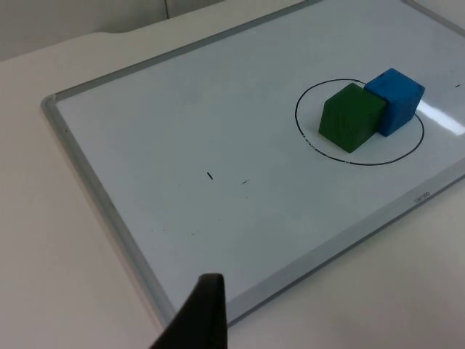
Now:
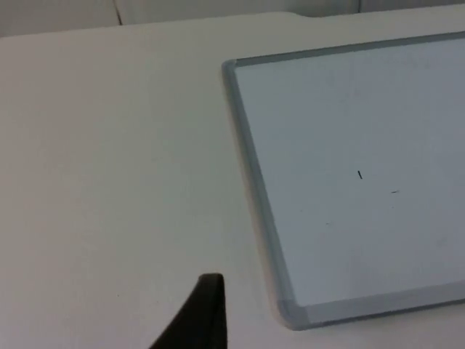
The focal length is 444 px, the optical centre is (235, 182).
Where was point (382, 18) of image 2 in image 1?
[191, 19]
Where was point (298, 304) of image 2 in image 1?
hidden
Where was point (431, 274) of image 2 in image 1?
[295, 248]
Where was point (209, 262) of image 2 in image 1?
[82, 316]
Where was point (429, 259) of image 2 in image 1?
[290, 235]
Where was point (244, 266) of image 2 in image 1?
[120, 307]
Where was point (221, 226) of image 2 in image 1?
[85, 274]
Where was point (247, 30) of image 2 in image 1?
[59, 60]
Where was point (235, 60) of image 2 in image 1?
[54, 95]
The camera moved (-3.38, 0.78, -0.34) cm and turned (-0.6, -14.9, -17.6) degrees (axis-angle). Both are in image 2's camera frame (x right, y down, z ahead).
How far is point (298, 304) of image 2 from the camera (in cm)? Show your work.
Same point in image 1: hidden, so can't triangulate
Depth ≈ 39.8 cm
